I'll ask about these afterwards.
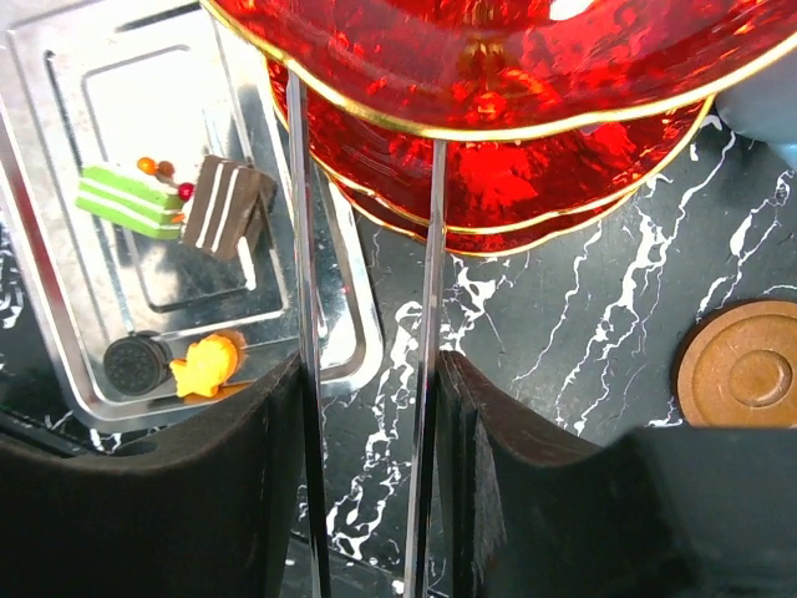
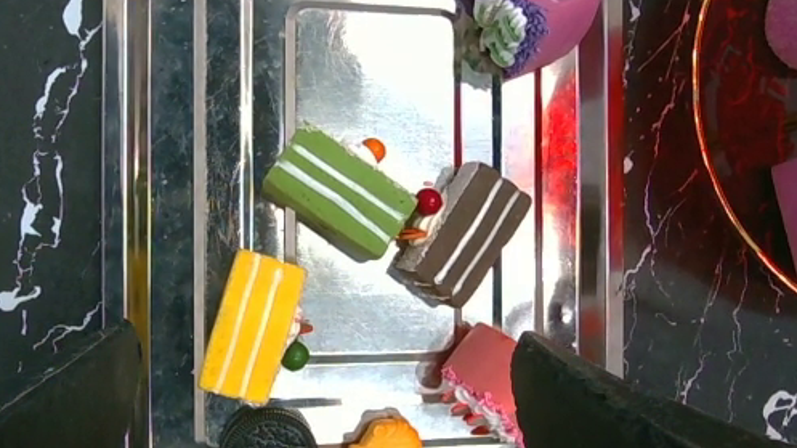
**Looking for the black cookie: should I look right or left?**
left

